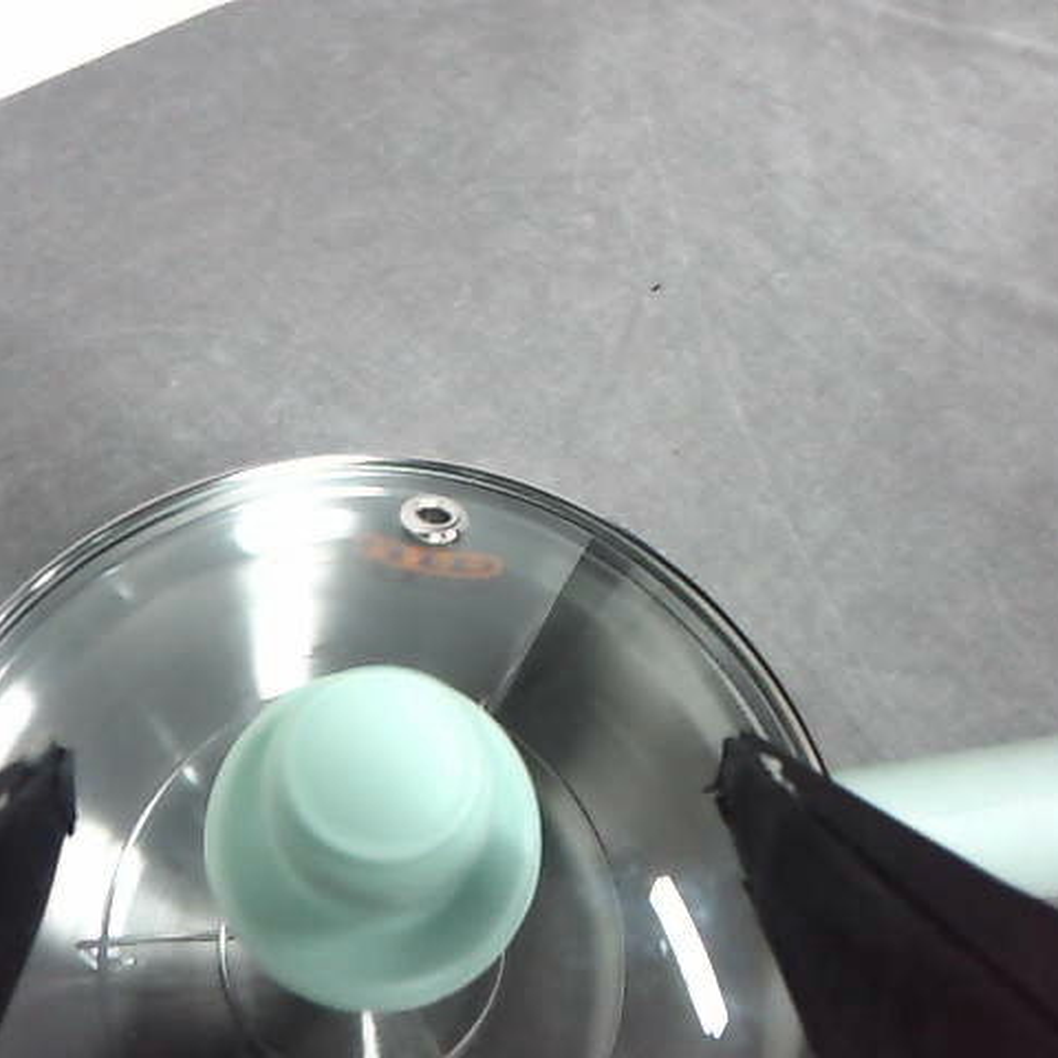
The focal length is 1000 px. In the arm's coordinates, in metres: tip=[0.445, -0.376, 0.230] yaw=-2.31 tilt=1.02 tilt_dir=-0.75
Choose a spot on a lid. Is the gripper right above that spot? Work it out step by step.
Lid: pixel (318, 640)
Going straight down, the gripper lands at: (407, 795)
Gap right in the image ≈ -0.017 m
Gap up in the image ≈ 0.055 m
Image right, in the arm's axes = (cos(yaw), sin(yaw)) = (cos(-2.31), sin(-2.31)) = (-0.674, -0.739)
Image up, in the arm's axes = (-sin(yaw), cos(yaw)) = (0.739, -0.674)
Move = gap right × image right + gap up × image up = -0.017 × (-0.674, -0.739) + 0.055 × (0.739, -0.674) = (0.052, -0.025) m
Goal = tip + move = (0.445, -0.376) + (0.052, -0.025) = (0.497, -0.401) m
Length of the move = √(0.052² + (-0.025)²) = 0.058 m
Lined up (within 0.02 m)? 0.058 ≥ 0.02, so no
